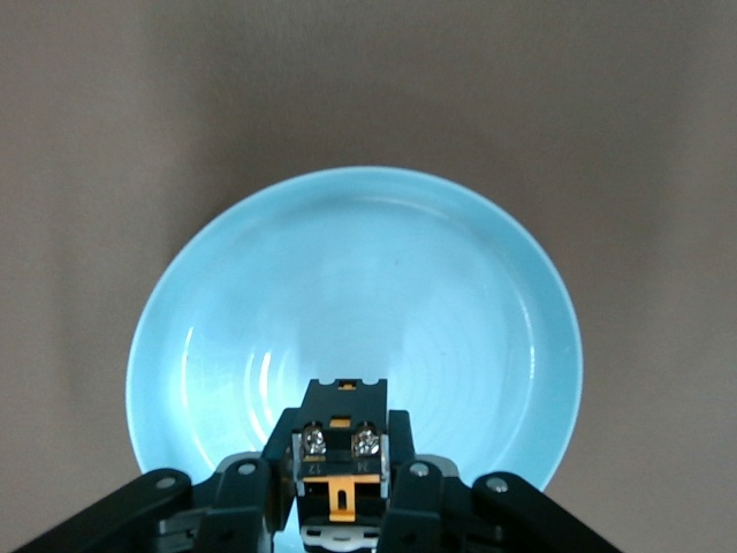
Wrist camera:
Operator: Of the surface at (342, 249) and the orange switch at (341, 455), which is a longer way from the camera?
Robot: The surface at (342, 249)
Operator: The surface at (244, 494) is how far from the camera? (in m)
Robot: 0.104 m
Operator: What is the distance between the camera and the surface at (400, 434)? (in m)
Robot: 0.141 m
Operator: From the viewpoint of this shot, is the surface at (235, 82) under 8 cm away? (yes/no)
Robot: No
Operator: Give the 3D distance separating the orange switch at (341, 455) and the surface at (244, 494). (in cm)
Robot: 3.1 cm
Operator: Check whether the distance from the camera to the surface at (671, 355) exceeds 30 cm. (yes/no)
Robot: No
